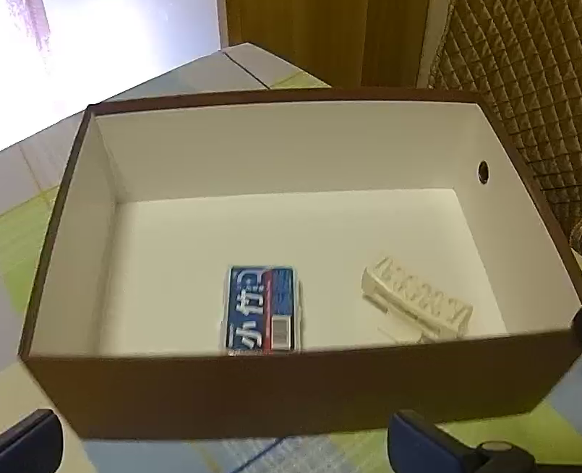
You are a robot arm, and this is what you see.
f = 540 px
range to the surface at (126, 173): 48 cm
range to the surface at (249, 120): 45 cm
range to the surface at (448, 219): 50 cm
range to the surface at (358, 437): 36 cm
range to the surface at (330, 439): 35 cm
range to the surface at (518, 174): 39 cm
